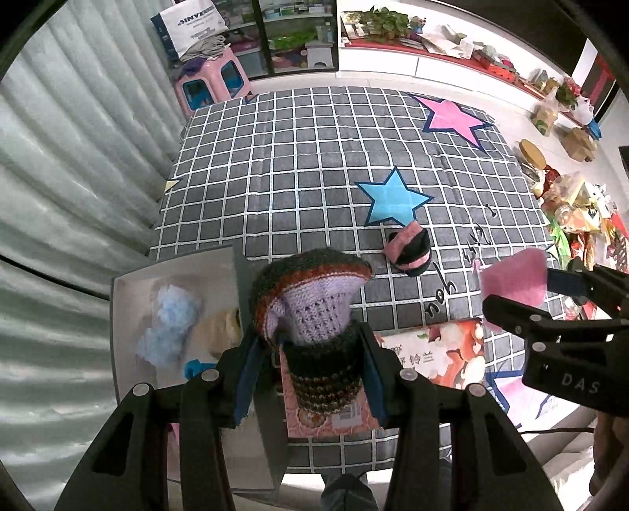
Input: How far off is the point at (339, 427) from whoever took this picture?
Output: Approx. 15.0 cm
Input: From the camera, how far is the point at (115, 359)?
Output: Approx. 22.6 cm
Input: Which is the closer of the two, the point at (428, 270) or the point at (409, 361)?
Output: The point at (409, 361)
Input: Not the pixel distance, the real one: how far is the point at (107, 328) from the point at (248, 445)?
Output: Approx. 78.3 cm
Input: what depth is the point at (107, 328) at
Output: Approx. 65.5 cm
Input: Taking depth into account, what's the distance between the point at (339, 427) and the point at (164, 345)?
Output: Approx. 26.2 cm
Input: At what distance from the camera does the point at (248, 445) appear?
Output: Approx. 26.3 cm
